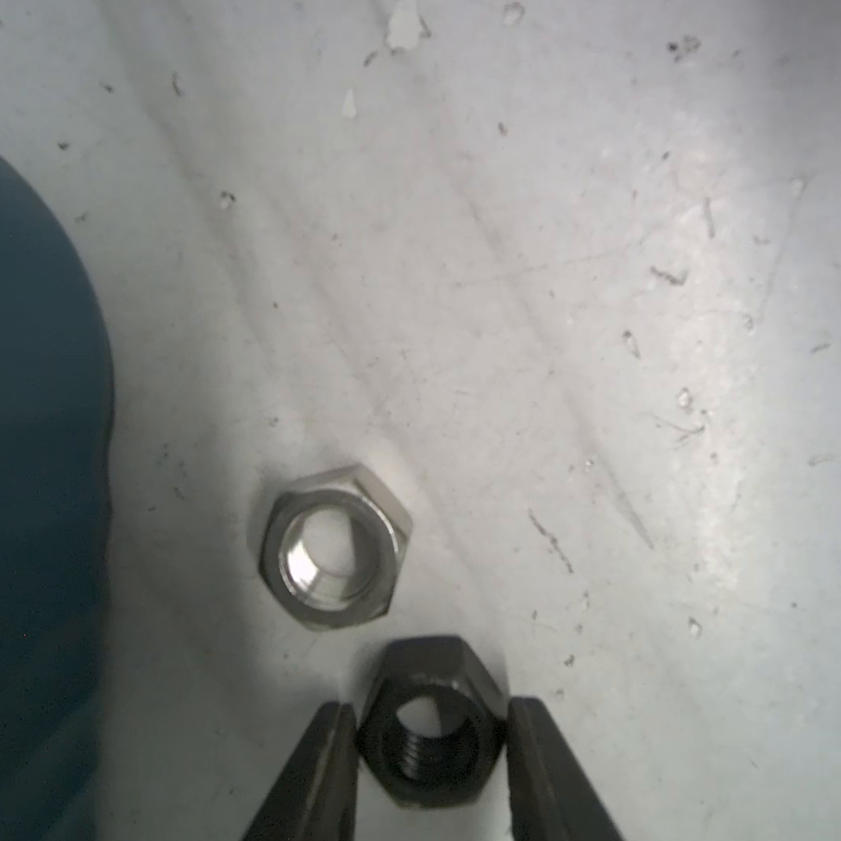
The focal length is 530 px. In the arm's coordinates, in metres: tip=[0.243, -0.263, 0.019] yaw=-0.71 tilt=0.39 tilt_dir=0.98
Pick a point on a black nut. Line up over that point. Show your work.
Black nut: pixel (428, 736)
Going straight down, the gripper lands at: (410, 717)
Gap right in the image ~ 0.003 m
Gap up in the image ~ -0.004 m
Image right, in the arm's axes = (cos(yaw), sin(yaw)) = (cos(-0.71), sin(-0.71)) = (0.758, -0.652)
Image up, in the arm's axes = (-sin(yaw), cos(yaw)) = (0.652, 0.758)
Move = gap right * image right + gap up * image up = 0.003 * (0.758, -0.652) + (-0.004) * (0.652, 0.758) = (0.000, -0.005) m
New position = tip + move = (0.243, -0.263) + (0.000, -0.005) = (0.243, -0.268) m
Distance to move = sqrt(0.000**2 + (-0.005)**2) = 0.005 m
Lined up before moving (within 0.02 m)? 0.005 < 0.02, so yes
